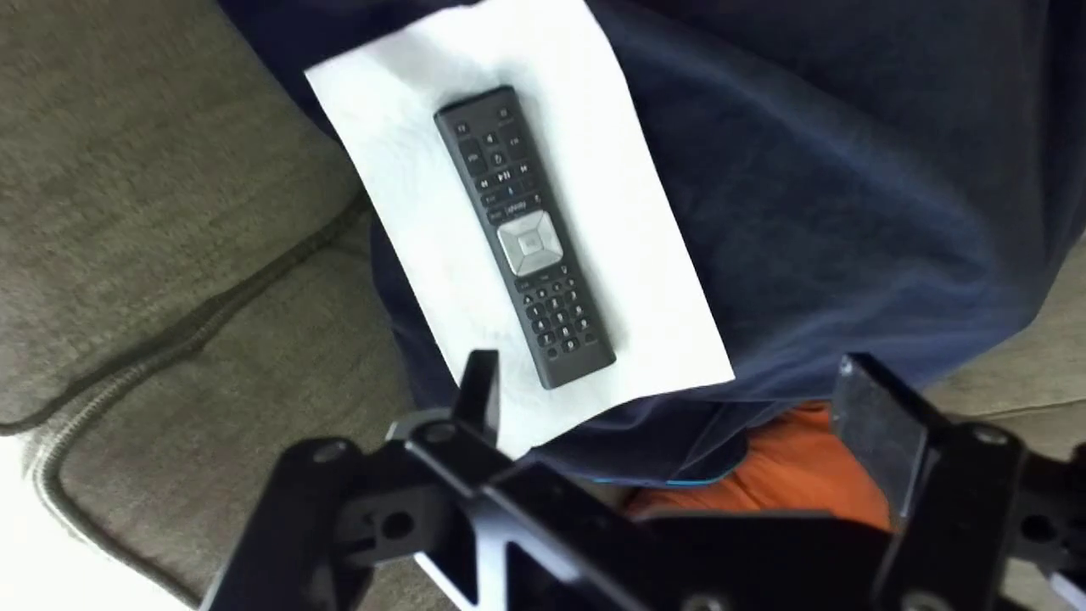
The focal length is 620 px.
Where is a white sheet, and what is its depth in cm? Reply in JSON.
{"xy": [628, 255], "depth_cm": 39.7}
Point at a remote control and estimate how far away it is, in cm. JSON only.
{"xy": [530, 242], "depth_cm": 38.6}
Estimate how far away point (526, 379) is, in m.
0.43
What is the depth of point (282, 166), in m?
0.42
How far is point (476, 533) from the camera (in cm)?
9.7
